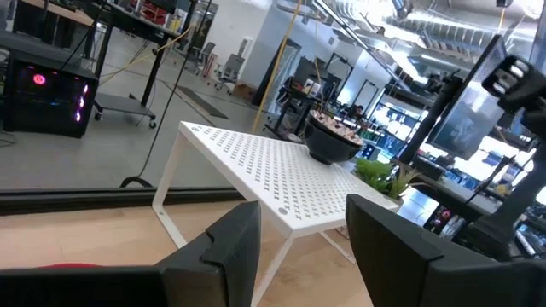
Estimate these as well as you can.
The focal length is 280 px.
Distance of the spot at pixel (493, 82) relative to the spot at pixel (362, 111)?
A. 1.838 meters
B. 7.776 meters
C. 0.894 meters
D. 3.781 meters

D. 3.781 meters

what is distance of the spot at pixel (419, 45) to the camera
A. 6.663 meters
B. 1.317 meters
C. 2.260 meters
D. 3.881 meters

D. 3.881 meters

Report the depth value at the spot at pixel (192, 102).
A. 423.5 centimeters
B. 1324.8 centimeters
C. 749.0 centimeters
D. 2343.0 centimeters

A. 423.5 centimeters

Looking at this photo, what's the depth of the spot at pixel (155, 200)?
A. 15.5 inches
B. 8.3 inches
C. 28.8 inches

A. 15.5 inches

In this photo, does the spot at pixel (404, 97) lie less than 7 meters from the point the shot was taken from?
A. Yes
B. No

A. Yes

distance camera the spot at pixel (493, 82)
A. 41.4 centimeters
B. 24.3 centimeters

A. 41.4 centimeters

